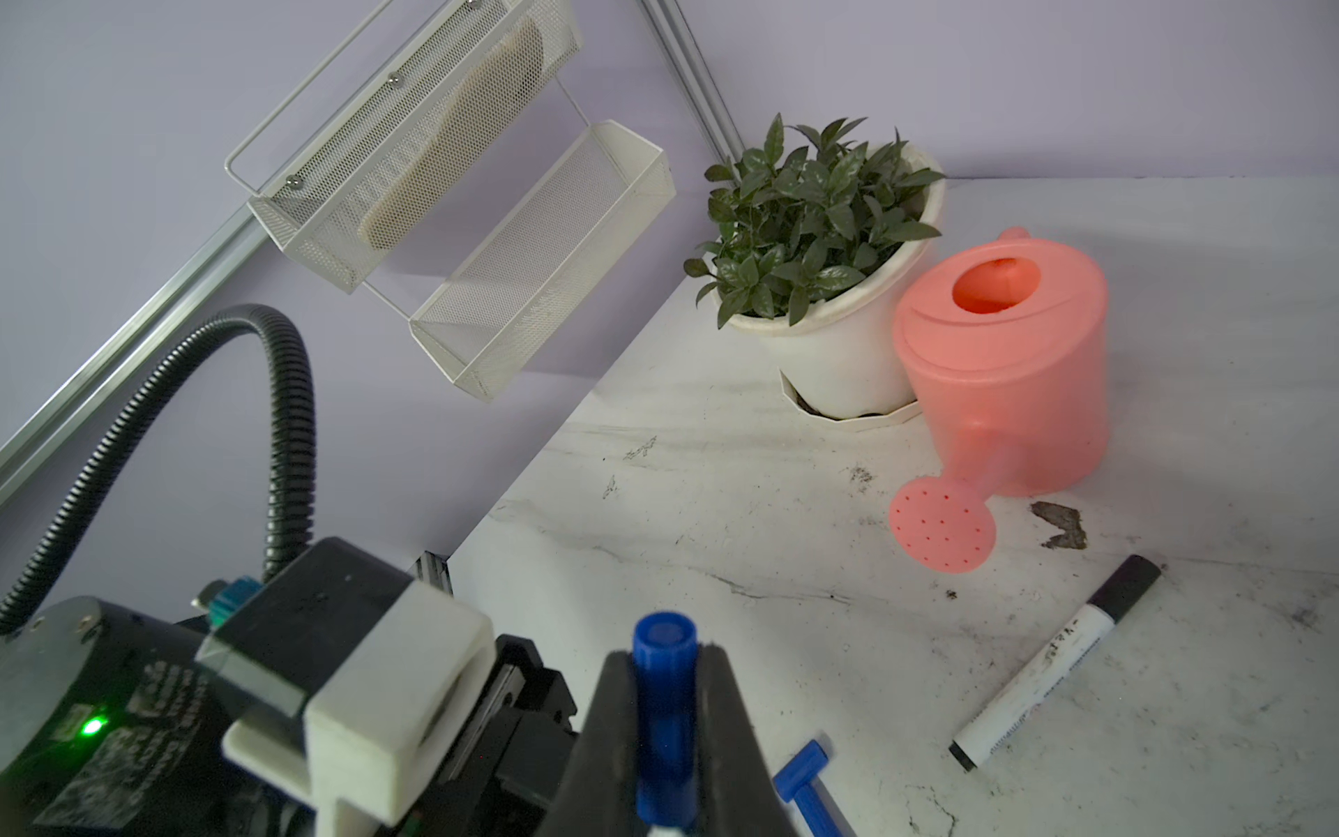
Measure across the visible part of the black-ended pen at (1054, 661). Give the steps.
True size: about 13.7 cm
Opposite edges: (958, 761), (1150, 562)
Size in the image = sqrt((1150 - 958)^2 + (761 - 562)^2) = 277 px
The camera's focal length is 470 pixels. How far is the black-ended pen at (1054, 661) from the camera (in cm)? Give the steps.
Depth = focal length * true size / size in the image = 470 * 13.7 / 277 = 23.2 cm
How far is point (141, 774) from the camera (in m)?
0.127
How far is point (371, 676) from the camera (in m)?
0.091
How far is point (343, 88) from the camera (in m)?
0.473
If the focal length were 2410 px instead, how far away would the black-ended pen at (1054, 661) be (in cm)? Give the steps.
Depth = focal length * true size / size in the image = 2410 * 13.7 / 277 = 119.2 cm
